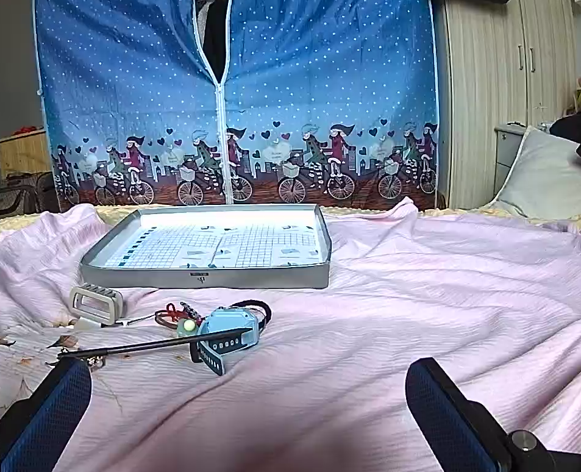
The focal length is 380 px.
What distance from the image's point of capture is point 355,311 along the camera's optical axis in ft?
1.315

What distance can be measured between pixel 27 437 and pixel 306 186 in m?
1.260

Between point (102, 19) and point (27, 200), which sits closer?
point (102, 19)

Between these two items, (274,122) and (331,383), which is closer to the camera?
(331,383)

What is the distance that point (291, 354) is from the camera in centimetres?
32.5

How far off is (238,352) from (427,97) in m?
1.212

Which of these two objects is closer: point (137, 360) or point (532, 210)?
point (137, 360)

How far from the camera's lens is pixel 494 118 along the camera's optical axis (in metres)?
1.254

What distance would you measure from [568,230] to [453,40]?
966 mm

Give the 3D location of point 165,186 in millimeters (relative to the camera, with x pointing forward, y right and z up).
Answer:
(1310, -453, 183)

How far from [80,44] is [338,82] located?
980 millimetres

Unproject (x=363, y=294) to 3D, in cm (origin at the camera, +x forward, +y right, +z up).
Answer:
(42.9, 8.6, -6.8)

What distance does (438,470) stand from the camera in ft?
0.620

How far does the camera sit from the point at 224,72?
119.2cm

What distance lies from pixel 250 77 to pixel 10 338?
1.114m

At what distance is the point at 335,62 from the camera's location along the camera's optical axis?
115.3cm

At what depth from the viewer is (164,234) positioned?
633mm

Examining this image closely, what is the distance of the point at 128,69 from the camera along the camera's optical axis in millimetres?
1172

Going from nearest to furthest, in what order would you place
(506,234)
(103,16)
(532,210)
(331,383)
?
(331,383), (506,234), (532,210), (103,16)

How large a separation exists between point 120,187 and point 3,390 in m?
1.212

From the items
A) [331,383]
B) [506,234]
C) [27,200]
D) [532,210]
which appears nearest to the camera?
[331,383]

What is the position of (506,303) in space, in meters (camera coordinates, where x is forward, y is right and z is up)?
(0.376, 0.251, -0.073)

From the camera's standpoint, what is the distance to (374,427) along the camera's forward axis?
234mm
